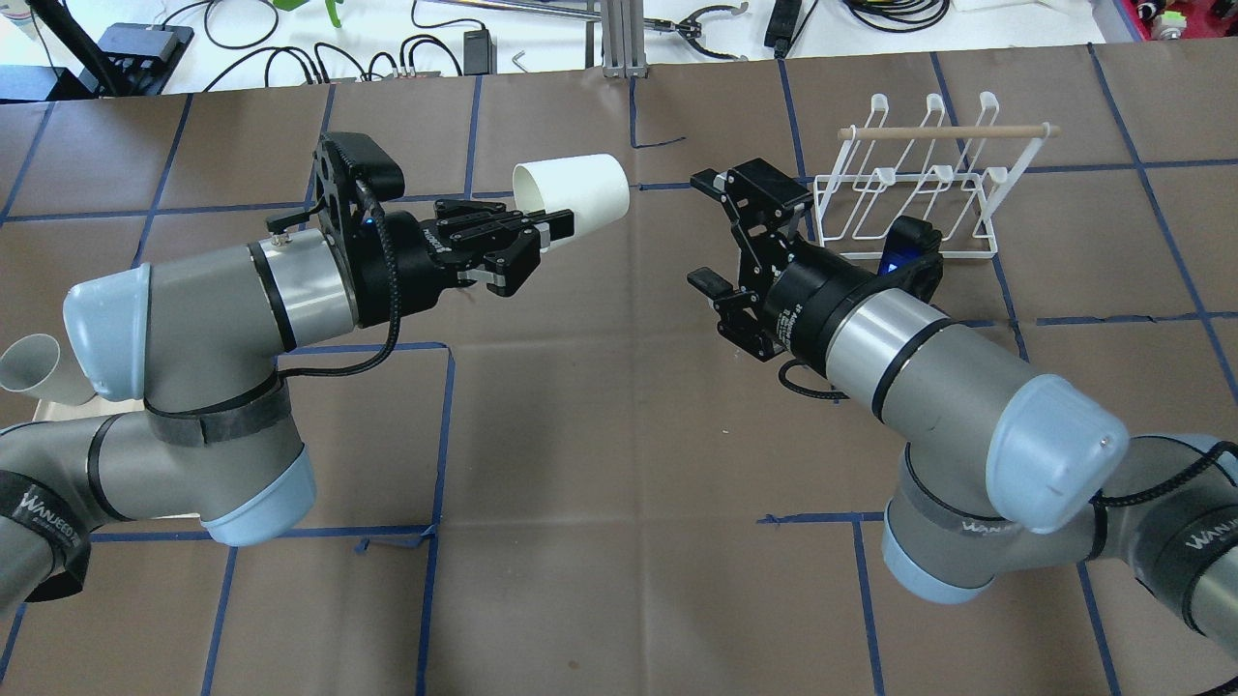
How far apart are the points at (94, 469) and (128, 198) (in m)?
0.80
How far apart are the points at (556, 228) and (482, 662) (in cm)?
49.1
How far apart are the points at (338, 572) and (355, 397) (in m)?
0.22
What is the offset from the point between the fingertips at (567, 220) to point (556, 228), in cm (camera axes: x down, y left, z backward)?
1.0, 0.7, 2.0
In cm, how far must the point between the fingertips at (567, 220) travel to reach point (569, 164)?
5.8
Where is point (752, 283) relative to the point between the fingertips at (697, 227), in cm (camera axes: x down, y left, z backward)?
5.1, -3.5, 5.3
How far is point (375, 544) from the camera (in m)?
0.79
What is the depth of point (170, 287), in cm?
39.8
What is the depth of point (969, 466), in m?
0.37
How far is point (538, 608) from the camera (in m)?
0.75
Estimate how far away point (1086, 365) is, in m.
0.83
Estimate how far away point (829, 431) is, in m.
0.82
